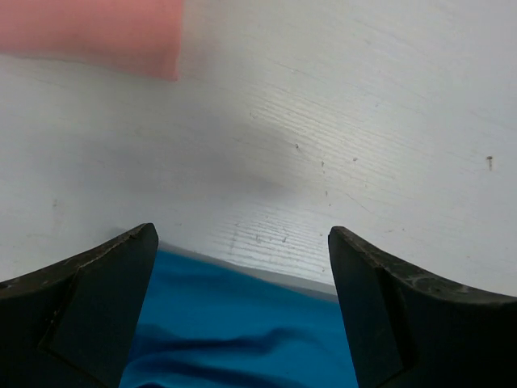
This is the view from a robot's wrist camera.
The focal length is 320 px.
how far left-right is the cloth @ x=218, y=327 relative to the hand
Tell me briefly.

Should be 1.8 centimeters left.

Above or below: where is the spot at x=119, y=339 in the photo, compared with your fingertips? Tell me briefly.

In the photo, the spot at x=119, y=339 is below the fingertips.

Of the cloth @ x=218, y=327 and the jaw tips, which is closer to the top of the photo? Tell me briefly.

The jaw tips are closer to the top edge than the cloth @ x=218, y=327.

